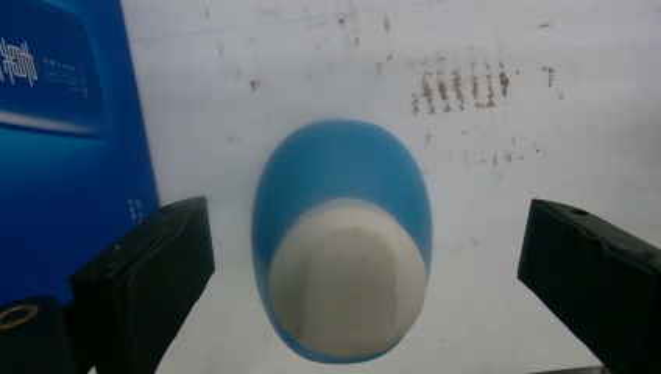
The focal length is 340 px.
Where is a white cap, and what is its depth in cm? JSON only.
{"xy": [348, 279], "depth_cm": 6.0}
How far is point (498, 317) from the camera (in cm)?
27.4
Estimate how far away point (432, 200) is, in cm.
25.8
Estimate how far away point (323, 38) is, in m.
0.239
